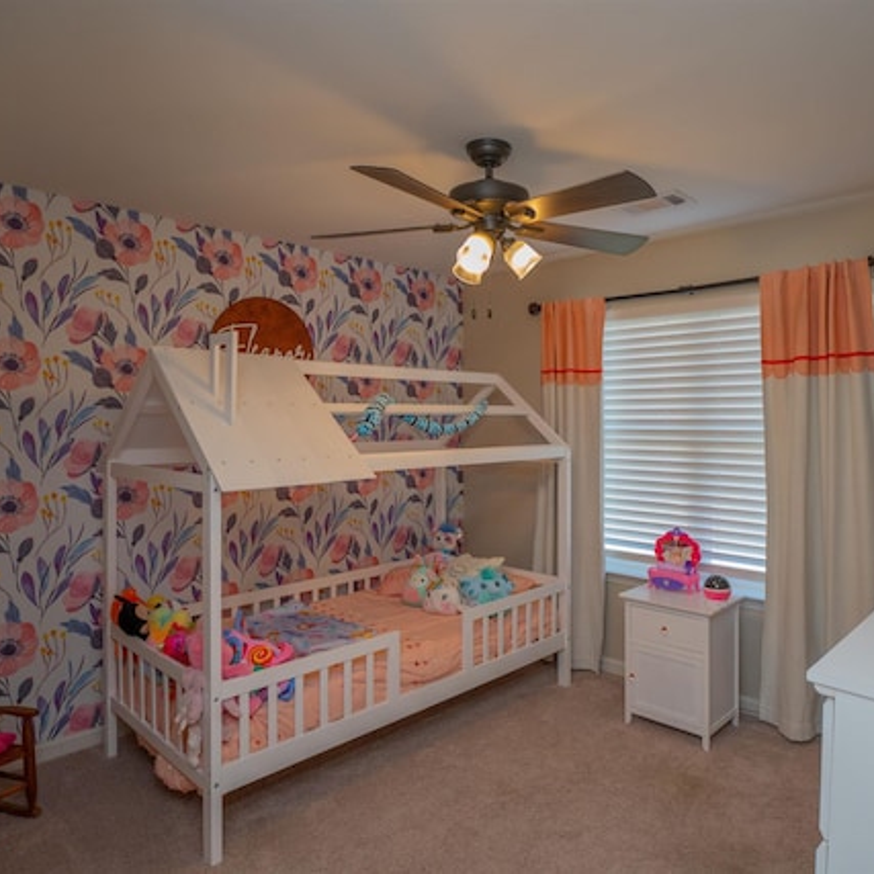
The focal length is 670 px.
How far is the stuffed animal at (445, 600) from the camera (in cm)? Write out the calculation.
Endpoints: (422, 605), (462, 605)
Actual span ≈ 20.3 cm
Apparent span = 462 − 422 = 40 px
Depth = focal length × actual span ÷ apparent span = 670 × 20.3 ÷ 40 = 340.0 cm
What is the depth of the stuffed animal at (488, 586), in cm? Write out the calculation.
Endpoints: (460, 595), (508, 577)
Actual span ≈ 26.9 cm
Apparent span = √((508 − 460)² + (595 − 577)²) = 51 px
Depth = focal length × actual span ÷ apparent span = 670 × 26.9 ÷ 51 = 353.4 cm
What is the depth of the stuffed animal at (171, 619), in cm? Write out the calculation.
Endpoints: (162, 597), (162, 650)
Actual span ≈ 20.8 cm
Apparent span = 650 − 597 = 53 px
Depth = focal length × actual span ÷ apparent span = 670 × 20.8 ÷ 53 = 262.9 cm
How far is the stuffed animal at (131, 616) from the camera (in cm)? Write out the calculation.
Endpoints: (126, 588), (134, 637)
Actual span ≈ 20.8 cm
Apparent span = √((134 − 126)² + (637 − 588)²) = 50 px
Depth = focal length × actual span ÷ apparent span = 670 × 20.8 ÷ 50 = 278.7 cm
